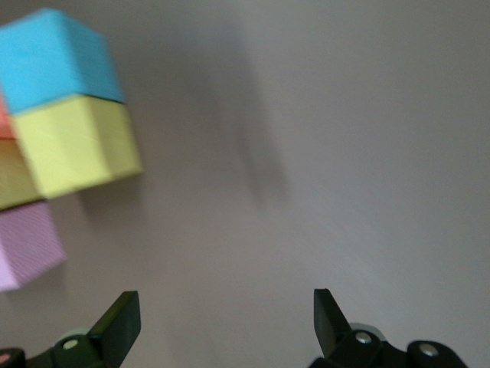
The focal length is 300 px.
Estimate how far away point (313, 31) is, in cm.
24.6
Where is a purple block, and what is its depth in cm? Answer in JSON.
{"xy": [31, 249], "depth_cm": 26.5}
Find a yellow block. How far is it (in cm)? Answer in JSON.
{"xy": [77, 145], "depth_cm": 21.4}
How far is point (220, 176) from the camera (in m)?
0.27
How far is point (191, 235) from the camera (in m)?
0.28
